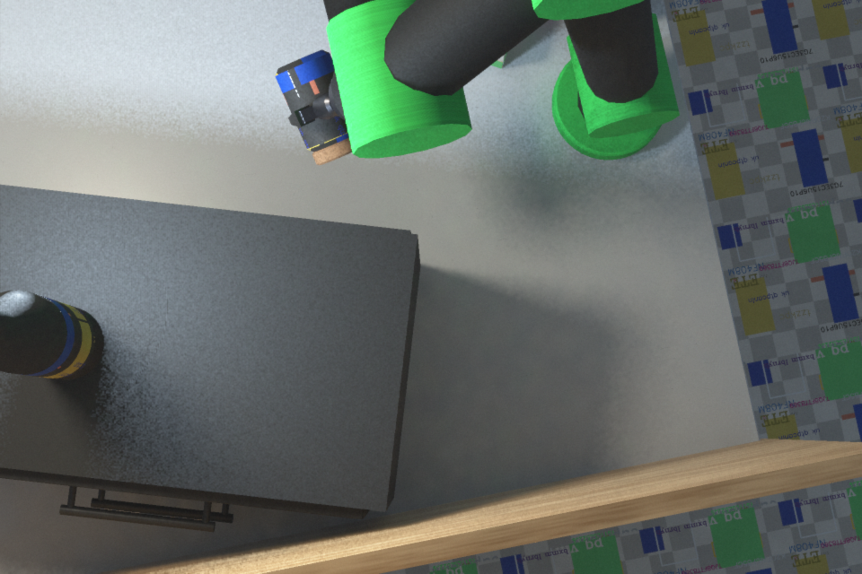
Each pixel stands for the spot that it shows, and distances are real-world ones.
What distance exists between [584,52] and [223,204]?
0.597 m

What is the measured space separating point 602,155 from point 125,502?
27.99 inches

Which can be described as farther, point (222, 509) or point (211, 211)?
point (222, 509)

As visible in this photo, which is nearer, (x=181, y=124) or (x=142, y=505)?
(x=142, y=505)

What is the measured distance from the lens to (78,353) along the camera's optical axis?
1402 mm

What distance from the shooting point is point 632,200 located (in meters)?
1.809

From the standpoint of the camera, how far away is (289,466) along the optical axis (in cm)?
148.2

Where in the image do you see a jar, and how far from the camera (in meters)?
[303,93], 1.473 meters

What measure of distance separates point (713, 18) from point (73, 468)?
1.578m

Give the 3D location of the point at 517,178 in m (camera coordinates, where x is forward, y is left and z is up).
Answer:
(1.812, -0.109, 0.136)

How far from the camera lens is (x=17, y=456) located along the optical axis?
1.484 metres

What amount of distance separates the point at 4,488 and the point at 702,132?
55.06 inches

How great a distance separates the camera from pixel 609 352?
1.791 metres

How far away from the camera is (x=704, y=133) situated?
8.492 ft

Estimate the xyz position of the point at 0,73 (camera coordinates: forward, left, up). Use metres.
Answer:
(1.827, 0.544, 0.271)

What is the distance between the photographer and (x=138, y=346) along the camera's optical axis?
149.4cm

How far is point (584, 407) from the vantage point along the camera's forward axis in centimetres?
178.5

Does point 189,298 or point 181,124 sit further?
point 181,124
